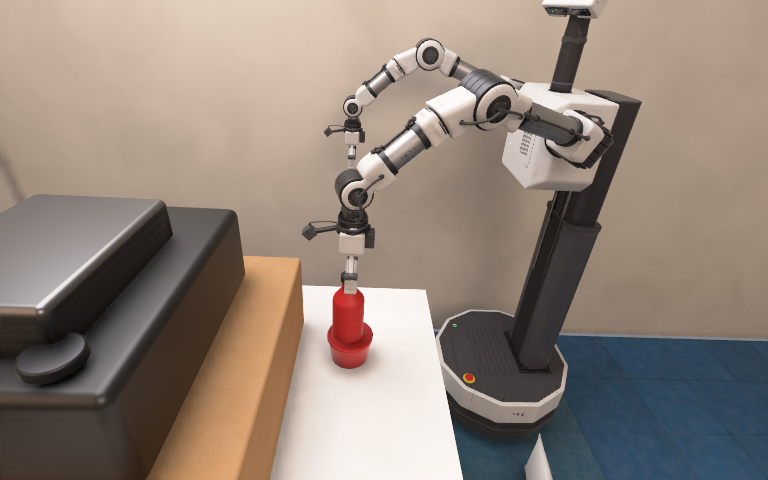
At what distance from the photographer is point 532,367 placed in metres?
1.595

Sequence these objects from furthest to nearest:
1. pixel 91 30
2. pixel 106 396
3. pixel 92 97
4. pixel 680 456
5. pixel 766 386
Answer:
pixel 766 386
pixel 680 456
pixel 92 97
pixel 91 30
pixel 106 396

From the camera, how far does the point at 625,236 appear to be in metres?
1.911

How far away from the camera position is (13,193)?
1688 millimetres

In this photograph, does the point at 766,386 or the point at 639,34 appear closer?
the point at 639,34

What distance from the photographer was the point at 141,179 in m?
1.690

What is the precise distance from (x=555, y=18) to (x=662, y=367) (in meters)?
1.820

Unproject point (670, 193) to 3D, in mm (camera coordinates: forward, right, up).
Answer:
(1799, 1332, 216)

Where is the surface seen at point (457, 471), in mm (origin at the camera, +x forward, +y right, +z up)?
(766, 146, -459)

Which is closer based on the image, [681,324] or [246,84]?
[246,84]

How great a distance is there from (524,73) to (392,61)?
56.8cm

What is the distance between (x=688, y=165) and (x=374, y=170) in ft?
5.634

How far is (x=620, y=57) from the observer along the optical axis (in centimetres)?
149.8

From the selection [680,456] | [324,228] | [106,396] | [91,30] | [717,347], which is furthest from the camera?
[717,347]

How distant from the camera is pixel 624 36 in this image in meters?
1.462

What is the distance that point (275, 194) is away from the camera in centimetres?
174.4

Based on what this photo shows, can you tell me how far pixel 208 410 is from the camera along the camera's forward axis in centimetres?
60.4

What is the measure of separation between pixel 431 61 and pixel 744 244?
189.8 centimetres

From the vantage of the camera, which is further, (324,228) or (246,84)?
(246,84)

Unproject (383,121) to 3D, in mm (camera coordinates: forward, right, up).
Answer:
(1595, -2, 488)

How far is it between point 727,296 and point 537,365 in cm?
138.2

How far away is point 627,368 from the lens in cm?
202.3

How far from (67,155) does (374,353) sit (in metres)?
1.582
